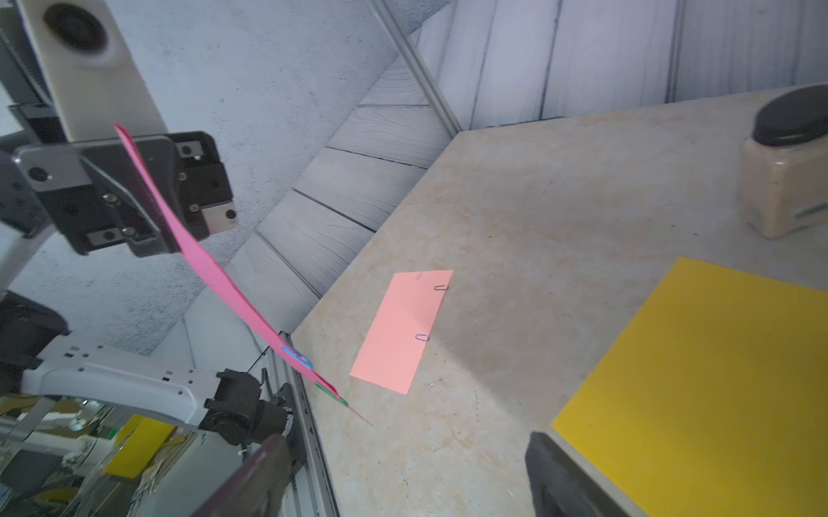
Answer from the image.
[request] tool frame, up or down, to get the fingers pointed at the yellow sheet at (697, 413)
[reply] down
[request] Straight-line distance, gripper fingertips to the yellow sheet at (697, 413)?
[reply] 10 inches
